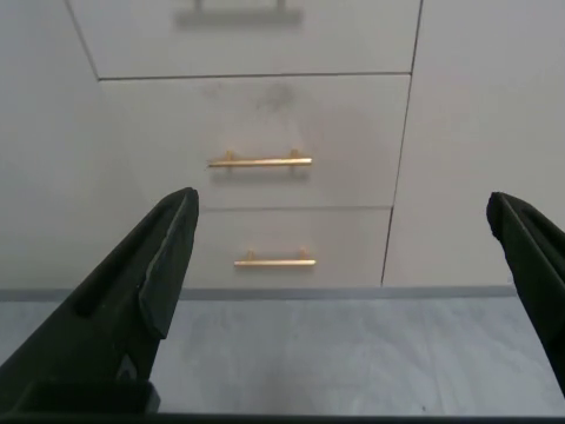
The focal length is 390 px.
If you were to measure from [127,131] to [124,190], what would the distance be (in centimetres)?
11.8

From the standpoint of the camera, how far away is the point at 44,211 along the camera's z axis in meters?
0.679

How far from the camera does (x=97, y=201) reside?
65.6 centimetres

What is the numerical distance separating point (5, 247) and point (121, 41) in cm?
50.5

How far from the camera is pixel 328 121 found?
519 mm

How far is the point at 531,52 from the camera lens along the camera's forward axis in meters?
0.430

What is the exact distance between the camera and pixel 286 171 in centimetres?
58.6

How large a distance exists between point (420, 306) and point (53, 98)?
681mm

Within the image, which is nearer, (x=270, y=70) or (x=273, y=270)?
(x=270, y=70)

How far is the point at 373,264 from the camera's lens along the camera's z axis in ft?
2.412

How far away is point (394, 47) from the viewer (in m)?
0.442

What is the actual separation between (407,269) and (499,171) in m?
0.270

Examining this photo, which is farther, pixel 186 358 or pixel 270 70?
pixel 186 358

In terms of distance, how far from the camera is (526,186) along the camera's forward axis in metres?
0.571

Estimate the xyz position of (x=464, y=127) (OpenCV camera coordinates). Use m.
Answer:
(0.251, -0.116, 0.508)

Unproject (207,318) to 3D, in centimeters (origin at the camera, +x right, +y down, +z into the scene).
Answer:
(-14.1, 20.4, 75.5)

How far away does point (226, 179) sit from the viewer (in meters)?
0.606

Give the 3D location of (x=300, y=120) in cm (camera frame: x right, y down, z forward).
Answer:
(2.6, -12.4, 52.1)

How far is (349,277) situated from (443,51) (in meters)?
0.464

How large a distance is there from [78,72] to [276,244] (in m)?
0.394

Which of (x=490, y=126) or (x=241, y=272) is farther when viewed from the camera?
(x=241, y=272)
